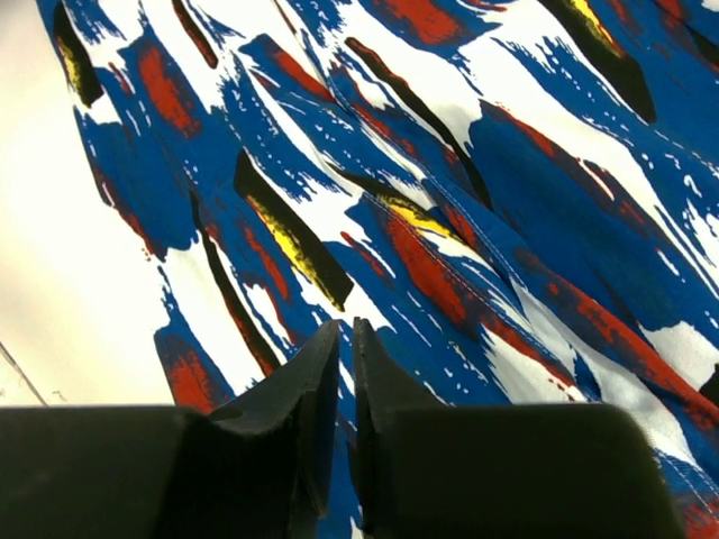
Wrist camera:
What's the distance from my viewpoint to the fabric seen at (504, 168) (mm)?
257
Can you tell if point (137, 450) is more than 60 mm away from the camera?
No.
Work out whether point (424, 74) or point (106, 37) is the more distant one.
point (106, 37)
